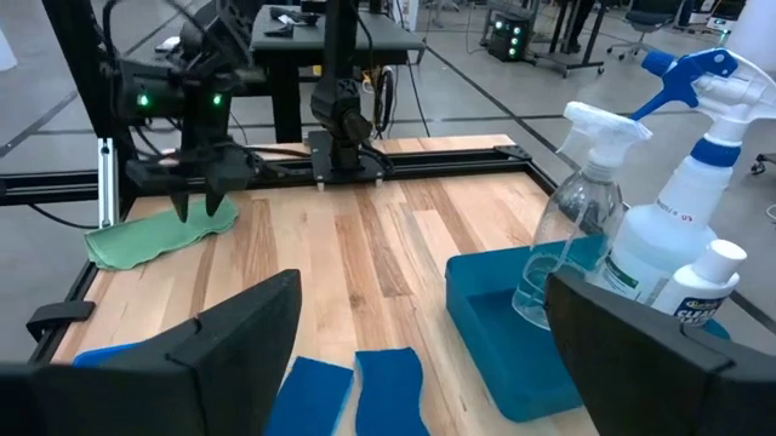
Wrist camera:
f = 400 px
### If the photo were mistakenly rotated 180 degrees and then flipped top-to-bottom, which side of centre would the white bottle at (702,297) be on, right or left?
Left.

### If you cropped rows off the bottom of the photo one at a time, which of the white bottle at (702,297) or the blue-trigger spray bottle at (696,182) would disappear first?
The white bottle.

